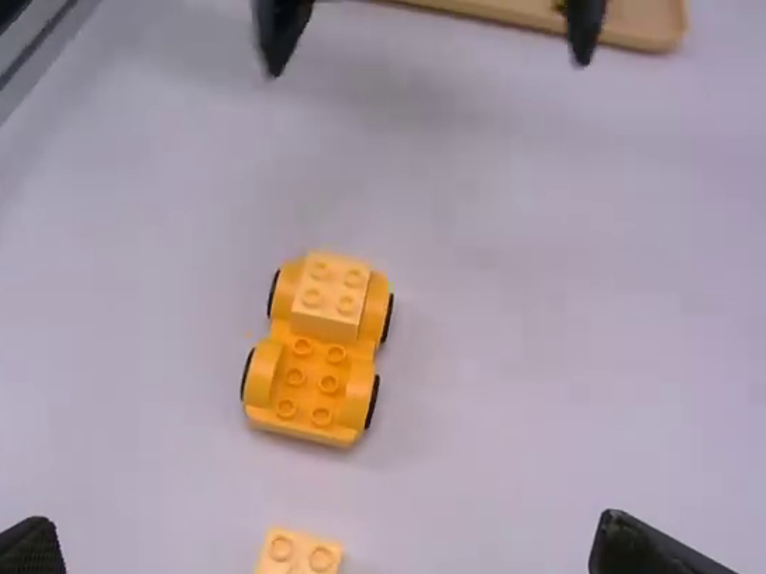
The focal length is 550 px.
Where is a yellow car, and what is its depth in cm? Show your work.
Position in the image: (309, 380)
Endpoints: (297, 437), (341, 256)
Apparent size = √((341 − 297)² + (437 − 256)²) = 186 px
True size ≈ 8.9 cm
Distance = focal length × true size ÷ apparent size = 550 × 8.9 ÷ 186 = 26.3 cm
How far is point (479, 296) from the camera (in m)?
0.310
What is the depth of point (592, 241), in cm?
33.7
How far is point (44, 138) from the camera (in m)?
0.350
